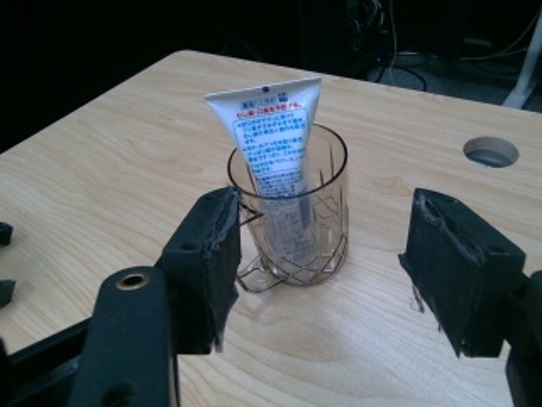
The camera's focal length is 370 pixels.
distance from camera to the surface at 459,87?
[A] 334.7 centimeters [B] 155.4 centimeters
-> [B]
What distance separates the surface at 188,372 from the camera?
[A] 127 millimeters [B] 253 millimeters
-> [B]
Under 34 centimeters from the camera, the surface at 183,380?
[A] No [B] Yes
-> [B]
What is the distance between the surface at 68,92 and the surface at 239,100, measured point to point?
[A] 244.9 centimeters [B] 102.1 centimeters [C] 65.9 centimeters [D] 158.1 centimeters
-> [C]
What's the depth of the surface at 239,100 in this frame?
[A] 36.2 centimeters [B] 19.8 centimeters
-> [B]
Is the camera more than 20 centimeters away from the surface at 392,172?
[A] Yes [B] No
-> [A]
